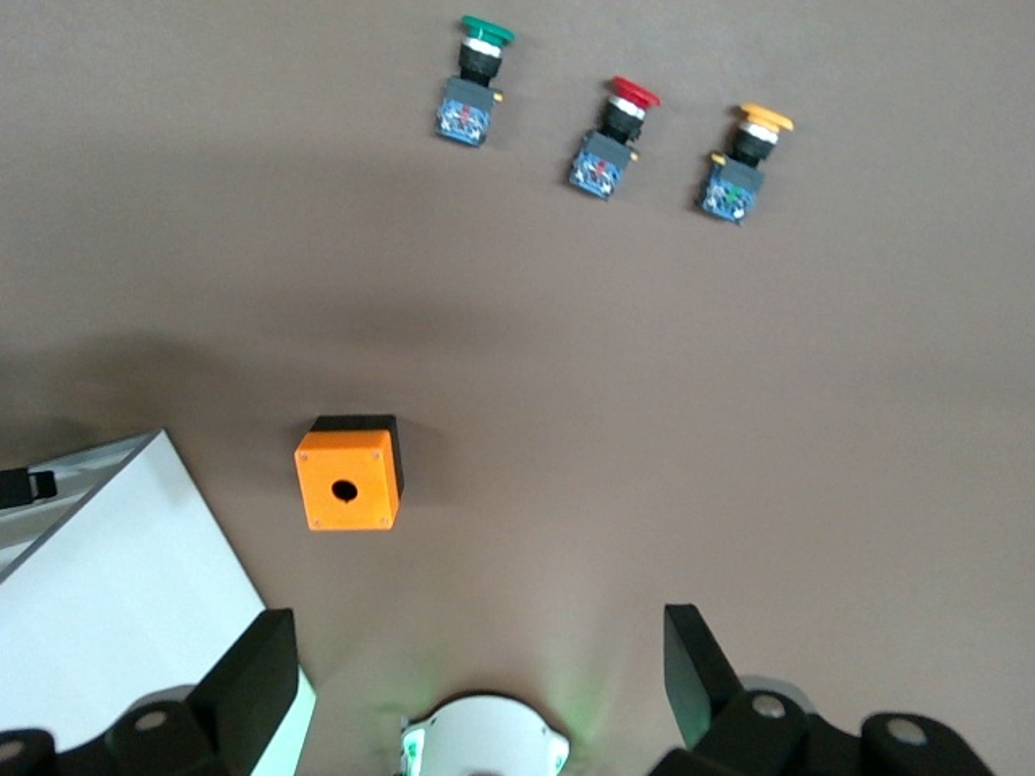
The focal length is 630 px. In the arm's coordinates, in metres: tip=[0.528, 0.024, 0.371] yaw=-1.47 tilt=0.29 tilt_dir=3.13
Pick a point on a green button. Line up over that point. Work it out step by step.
Green button: at (474, 76)
Spot straight below the gripper: (517, 284)
Error right in the image ≈ -0.027 m
Error up in the image ≈ 0.149 m
Image right, in the arm's axes = (cos(yaw), sin(yaw)) = (cos(-1.47), sin(-1.47)) = (0.101, -0.995)
Image up, in the arm's axes = (-sin(yaw), cos(yaw)) = (0.995, 0.101)
Move = error right · image right + error up · image up = -0.027 · (0.101, -0.995) + 0.149 · (0.995, 0.101) = (0.146, 0.042) m
Goal = tip + move = (0.528, 0.024) + (0.146, 0.042) = (0.674, 0.066) m
Length of the move = √(0.146² + 0.042²) = 0.152 m
Lined up to begin with (within 0.02 m)? 0.152 ≥ 0.02, so no
